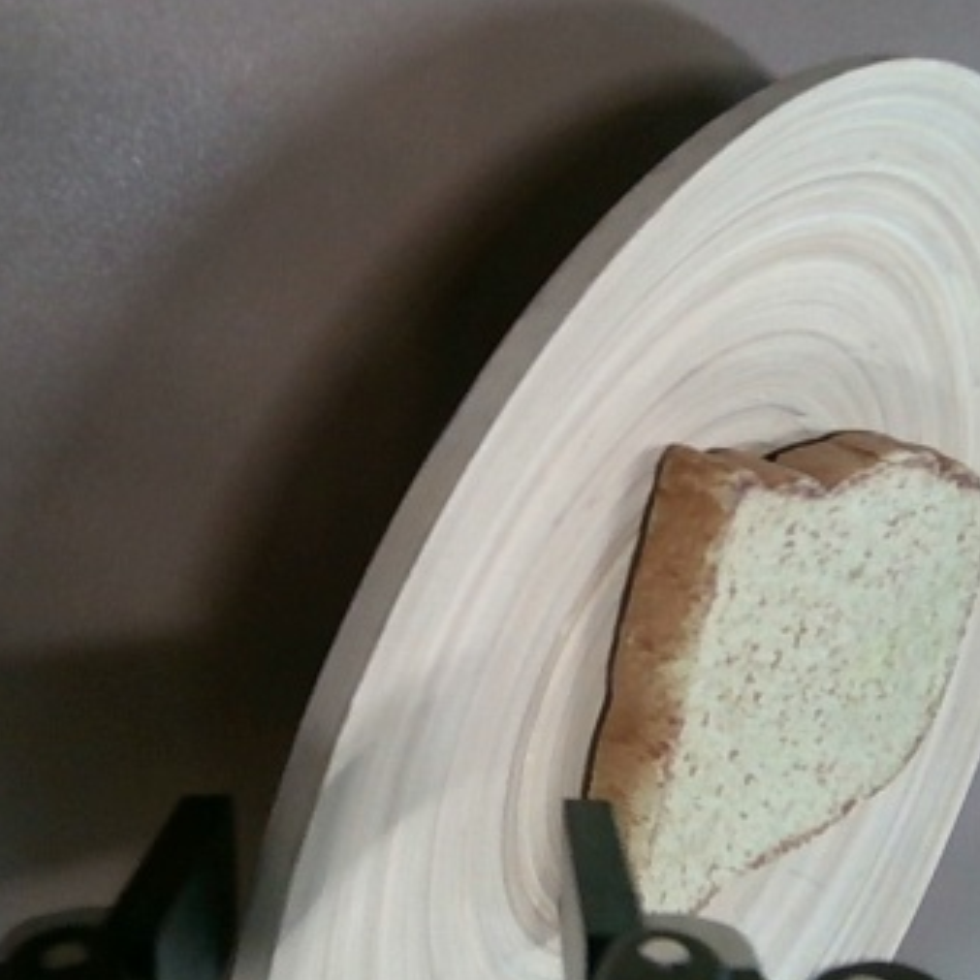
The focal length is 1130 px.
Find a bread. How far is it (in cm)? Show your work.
Location: (801, 580)
Opposite edges: (725, 886), (842, 433)
Span in pixels = √((842 - 725)² + (886 - 433)²) = 468 px
Actual span ≈ 11.6 cm
Distance from the camera = focal length × actual span / span in pixels = 1130 × 11.6 / 468 = 28.0 cm
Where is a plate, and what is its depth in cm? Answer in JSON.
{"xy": [847, 257], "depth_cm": 24.4}
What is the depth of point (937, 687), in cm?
33.2
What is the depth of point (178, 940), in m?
0.133
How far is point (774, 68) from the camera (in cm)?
25.7
